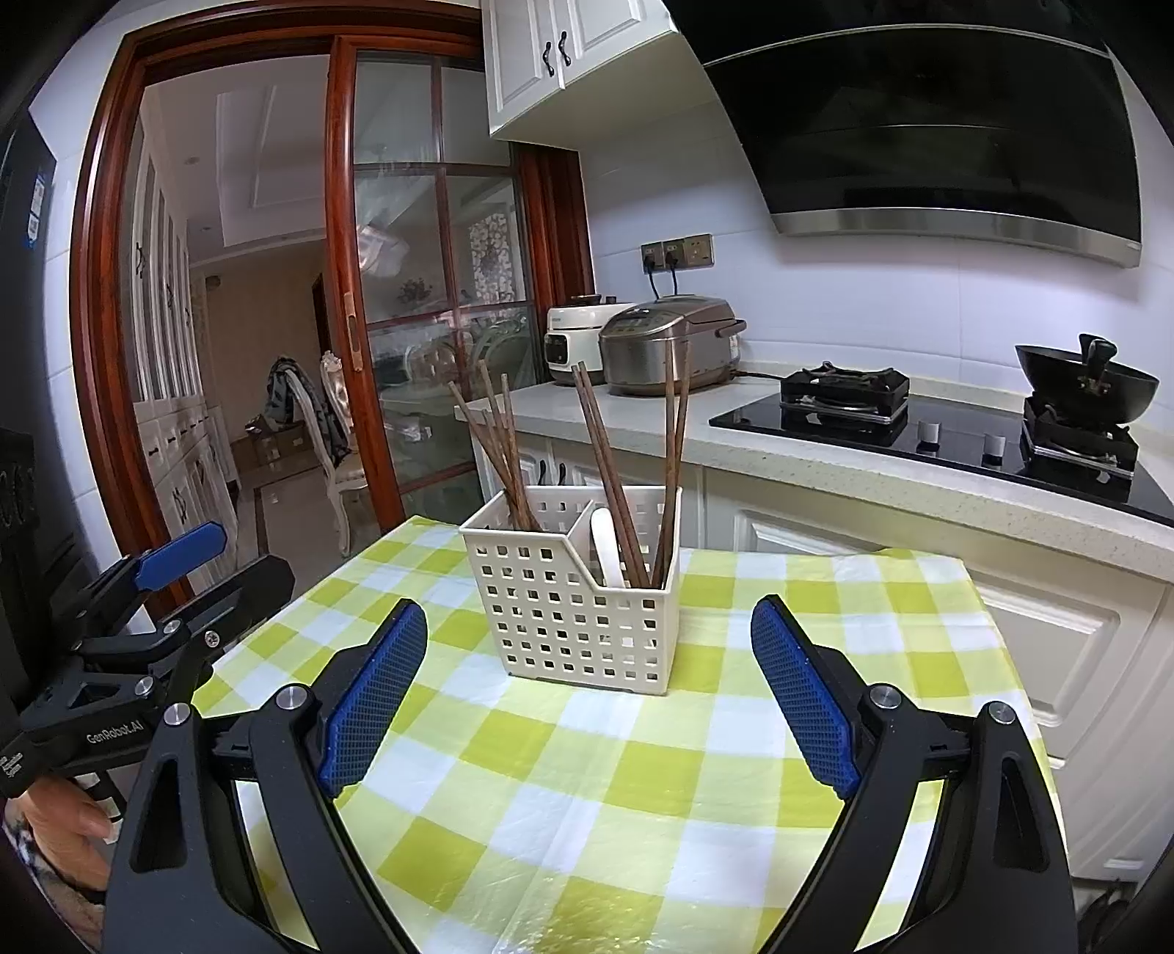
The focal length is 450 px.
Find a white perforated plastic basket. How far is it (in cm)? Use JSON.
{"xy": [564, 627], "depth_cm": 32.5}
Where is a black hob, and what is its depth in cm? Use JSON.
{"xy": [963, 428], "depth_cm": 54.1}
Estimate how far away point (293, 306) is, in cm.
415.5
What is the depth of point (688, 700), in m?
0.322
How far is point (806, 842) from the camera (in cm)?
18.6
